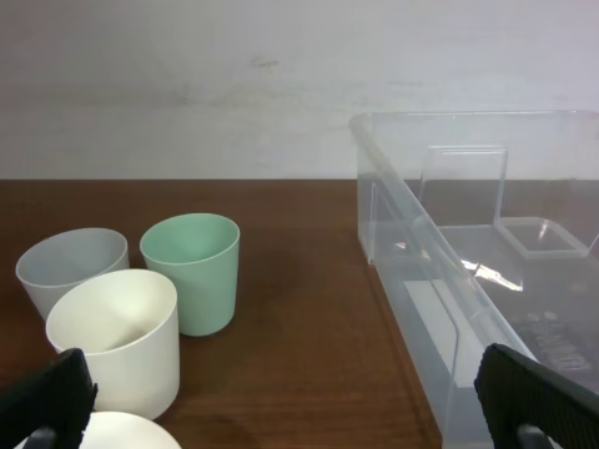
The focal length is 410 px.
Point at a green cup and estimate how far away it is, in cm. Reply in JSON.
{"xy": [190, 243], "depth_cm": 35.5}
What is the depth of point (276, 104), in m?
0.575
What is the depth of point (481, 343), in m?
0.165
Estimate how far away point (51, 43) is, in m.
0.541
